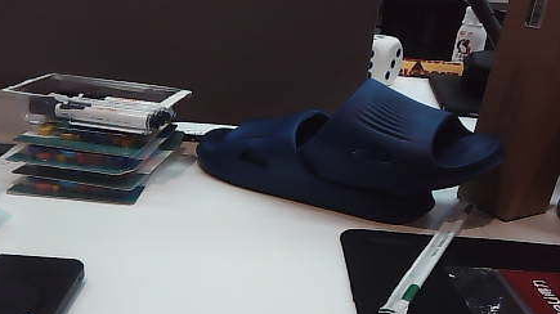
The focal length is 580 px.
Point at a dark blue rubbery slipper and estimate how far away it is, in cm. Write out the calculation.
Pixel: (354, 148)
Opposite edges: (327, 120), (467, 180)
Apparent size = sqrt((467 - 327)^2 + (180 - 120)^2) = 152 px
Actual size: about 13.9 cm
Depth = focal length * actual size / apparent size = 580 * 13.9 / 152 = 53.0 cm
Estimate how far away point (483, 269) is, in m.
0.49
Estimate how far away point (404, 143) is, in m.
0.54
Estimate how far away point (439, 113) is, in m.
0.57
